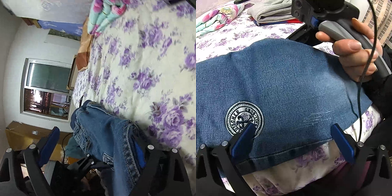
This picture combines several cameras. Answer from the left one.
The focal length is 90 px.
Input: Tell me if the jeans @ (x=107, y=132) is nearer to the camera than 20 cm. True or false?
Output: True
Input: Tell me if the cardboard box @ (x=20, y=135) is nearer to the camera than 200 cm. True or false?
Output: True
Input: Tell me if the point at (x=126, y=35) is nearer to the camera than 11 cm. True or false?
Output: False
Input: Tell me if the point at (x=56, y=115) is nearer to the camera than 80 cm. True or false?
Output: False
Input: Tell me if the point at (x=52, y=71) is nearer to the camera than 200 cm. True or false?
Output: True
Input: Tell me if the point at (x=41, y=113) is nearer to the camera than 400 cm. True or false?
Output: True
